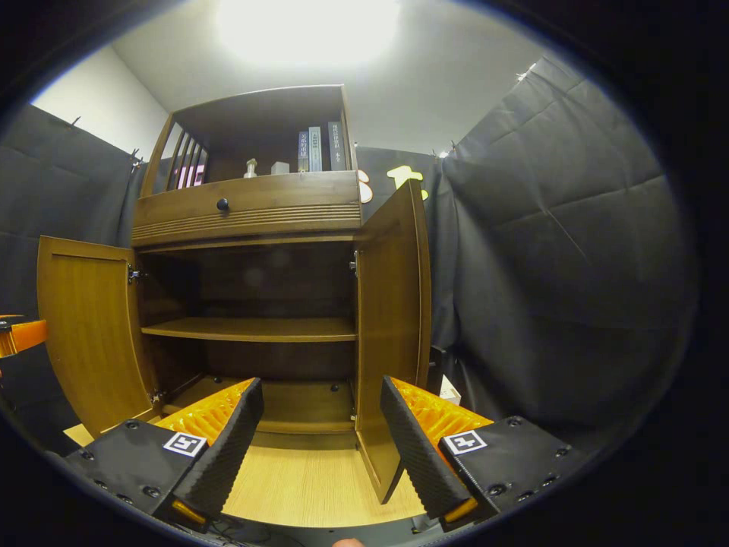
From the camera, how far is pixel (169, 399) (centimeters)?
The depth is 45.8 centimeters.

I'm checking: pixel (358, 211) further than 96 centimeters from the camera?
No.

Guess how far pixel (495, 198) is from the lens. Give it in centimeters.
That's 87.2 centimeters.

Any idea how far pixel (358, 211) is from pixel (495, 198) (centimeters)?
71.6 centimeters or so.

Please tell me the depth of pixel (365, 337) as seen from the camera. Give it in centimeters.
Roughly 41.6 centimeters.

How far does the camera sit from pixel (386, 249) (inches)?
About 11.3 inches.

